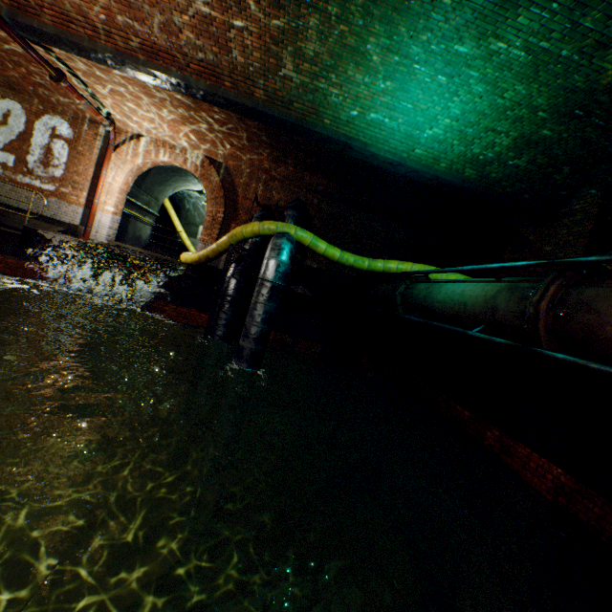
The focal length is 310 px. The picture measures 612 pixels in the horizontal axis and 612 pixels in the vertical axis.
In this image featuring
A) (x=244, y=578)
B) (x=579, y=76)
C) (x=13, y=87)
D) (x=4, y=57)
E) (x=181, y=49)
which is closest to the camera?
(x=579, y=76)

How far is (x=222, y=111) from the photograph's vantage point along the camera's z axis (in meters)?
7.88

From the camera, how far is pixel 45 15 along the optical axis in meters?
5.98

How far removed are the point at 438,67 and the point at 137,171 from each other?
1078 centimetres

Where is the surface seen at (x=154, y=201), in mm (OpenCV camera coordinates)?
(-7612, -5258, 15367)

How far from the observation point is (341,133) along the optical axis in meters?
6.87

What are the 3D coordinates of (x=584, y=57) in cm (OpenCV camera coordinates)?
(356, -317, 391)

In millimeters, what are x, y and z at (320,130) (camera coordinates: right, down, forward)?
(331, -3916, 6828)

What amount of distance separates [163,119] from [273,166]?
12.1 ft

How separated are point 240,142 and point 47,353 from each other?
8717 mm

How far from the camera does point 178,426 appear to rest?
337 inches

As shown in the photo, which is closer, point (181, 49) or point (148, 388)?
point (181, 49)

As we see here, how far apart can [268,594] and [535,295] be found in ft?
24.4

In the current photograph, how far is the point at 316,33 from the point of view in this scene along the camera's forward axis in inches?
191

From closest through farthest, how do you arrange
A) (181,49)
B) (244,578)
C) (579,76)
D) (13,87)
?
(579,76) < (181,49) < (244,578) < (13,87)

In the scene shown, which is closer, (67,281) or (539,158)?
(539,158)

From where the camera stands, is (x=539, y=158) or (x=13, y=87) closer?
(x=539, y=158)

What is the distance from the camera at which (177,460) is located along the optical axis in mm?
8633

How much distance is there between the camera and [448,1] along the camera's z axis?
3.75 meters

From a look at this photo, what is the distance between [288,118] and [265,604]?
10078 mm

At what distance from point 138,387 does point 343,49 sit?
32.6ft

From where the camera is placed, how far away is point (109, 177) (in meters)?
10.9

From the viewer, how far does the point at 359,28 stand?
14.9 ft
